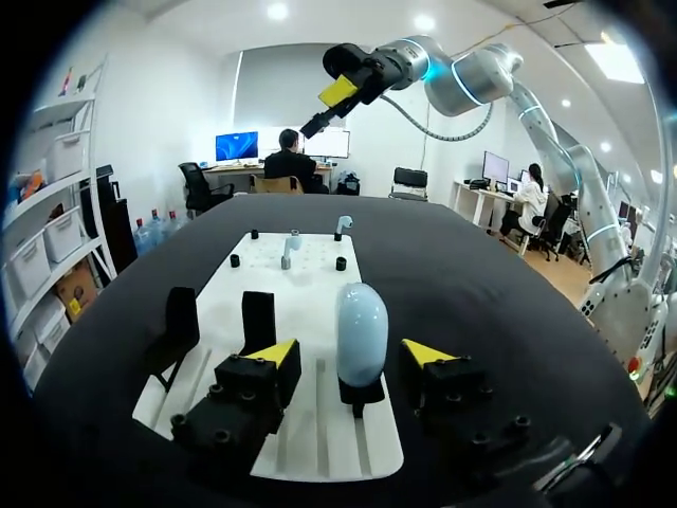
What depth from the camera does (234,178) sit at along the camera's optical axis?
2.405 metres

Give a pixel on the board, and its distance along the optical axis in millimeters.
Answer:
[306,286], 211 millimeters

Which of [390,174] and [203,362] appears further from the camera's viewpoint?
[390,174]

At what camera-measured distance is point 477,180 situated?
81.39 inches

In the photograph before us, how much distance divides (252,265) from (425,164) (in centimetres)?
286.5

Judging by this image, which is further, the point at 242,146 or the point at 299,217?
the point at 242,146

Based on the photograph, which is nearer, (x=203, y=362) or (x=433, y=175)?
(x=203, y=362)

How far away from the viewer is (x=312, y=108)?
7.600 feet

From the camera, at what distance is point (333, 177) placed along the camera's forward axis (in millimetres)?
2665

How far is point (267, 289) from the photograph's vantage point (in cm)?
20.0

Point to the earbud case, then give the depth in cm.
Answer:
(362, 330), 8.9 cm

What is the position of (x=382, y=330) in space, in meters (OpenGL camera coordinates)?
(0.014, -0.031, -0.092)

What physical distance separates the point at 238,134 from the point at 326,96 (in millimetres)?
2831

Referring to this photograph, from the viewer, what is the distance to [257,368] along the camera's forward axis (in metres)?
0.072

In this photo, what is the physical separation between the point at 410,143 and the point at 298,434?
2963 millimetres

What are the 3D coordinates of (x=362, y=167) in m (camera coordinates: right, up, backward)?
(0.166, 1.131, -2.625)

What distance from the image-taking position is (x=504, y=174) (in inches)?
88.29

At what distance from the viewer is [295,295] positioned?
0.643ft

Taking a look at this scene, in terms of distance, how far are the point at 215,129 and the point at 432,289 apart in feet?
11.102
